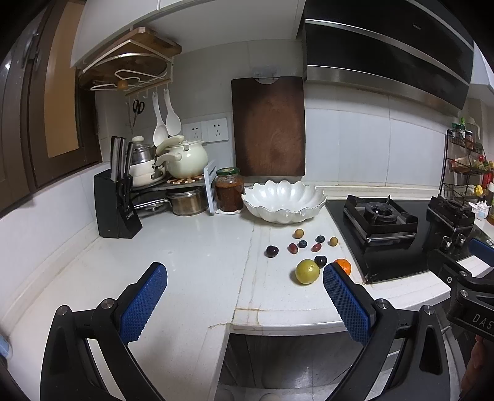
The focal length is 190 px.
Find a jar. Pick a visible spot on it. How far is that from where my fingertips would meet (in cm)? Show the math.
Where the fingertips would meet: at (244, 259), depth ≈ 13.1 cm
Jar: at (228, 183), depth ≈ 63.3 cm
Ahead = object depth - fingertip depth = 63.3 - 13.1 = 50.2 cm
Right of the fingertips ≈ -5.3 cm
Down from the fingertips ≈ -12.4 cm
Total distance = sqrt(ahead^2 + right^2 + down^2) = sqrt(50.2^2 + (-5.3)^2 + (-12.4)^2) = 52.0 cm
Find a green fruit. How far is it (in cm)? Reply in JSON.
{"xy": [307, 270], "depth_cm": 33.0}
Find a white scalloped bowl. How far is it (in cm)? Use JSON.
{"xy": [283, 202], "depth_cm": 70.0}
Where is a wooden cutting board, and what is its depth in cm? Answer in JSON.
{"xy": [268, 113], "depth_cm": 63.1}
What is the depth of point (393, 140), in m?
0.602
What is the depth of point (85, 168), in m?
0.564
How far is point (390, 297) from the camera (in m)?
0.262
